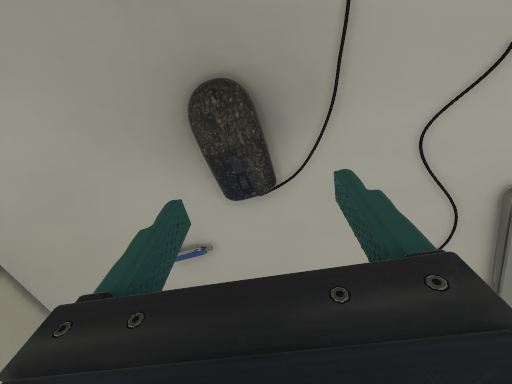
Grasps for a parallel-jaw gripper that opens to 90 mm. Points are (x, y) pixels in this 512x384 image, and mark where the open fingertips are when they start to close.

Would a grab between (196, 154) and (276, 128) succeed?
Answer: Yes

